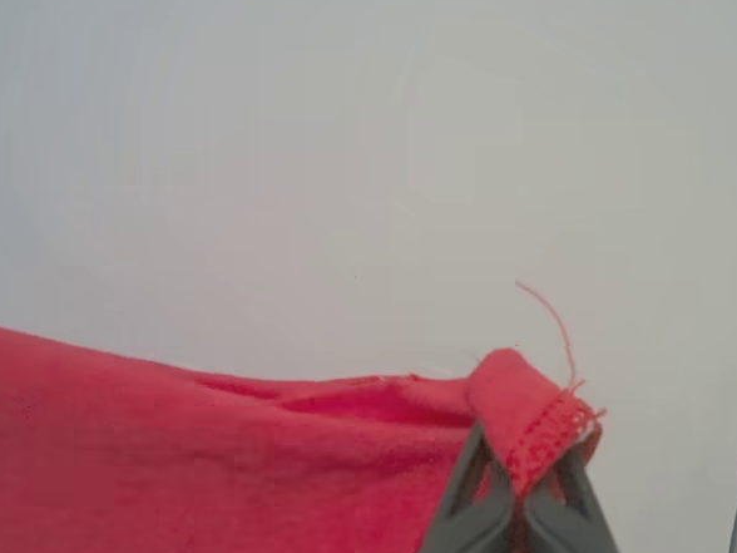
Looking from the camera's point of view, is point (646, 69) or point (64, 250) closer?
point (646, 69)

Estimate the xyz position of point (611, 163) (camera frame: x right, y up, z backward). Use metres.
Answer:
(0.117, 0.056, -0.289)

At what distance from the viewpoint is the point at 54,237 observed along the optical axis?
43.4 cm

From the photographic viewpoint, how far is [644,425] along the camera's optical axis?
0.970 feet

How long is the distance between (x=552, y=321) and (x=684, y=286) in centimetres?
6.9

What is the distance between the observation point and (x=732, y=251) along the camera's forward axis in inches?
11.04

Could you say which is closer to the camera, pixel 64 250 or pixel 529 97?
pixel 529 97

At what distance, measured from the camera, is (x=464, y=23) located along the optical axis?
0.314 m

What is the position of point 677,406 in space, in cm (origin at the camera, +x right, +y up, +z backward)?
(15.8, -6.7, -29.1)

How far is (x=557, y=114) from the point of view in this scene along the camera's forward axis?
297 millimetres

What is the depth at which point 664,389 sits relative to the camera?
291 mm

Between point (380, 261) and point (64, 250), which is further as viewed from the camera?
point (64, 250)

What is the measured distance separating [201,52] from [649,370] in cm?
28.5

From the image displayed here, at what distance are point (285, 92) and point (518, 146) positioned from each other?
120 millimetres

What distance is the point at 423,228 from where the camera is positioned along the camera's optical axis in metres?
0.311

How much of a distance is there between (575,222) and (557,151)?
36 millimetres

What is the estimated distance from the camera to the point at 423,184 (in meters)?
0.309

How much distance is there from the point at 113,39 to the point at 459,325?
0.819 ft

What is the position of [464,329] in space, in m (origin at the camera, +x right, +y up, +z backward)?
(0.048, -0.027, -0.311)

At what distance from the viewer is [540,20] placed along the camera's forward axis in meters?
0.309

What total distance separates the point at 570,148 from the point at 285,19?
6.39 inches
